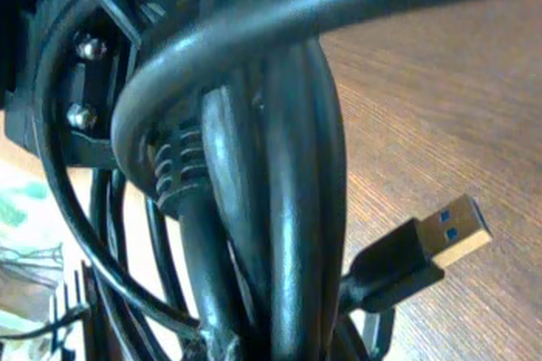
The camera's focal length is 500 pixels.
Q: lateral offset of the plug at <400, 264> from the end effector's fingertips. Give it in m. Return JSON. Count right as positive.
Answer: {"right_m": 0.029}
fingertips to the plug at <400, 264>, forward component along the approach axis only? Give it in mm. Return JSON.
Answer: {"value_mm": 30}
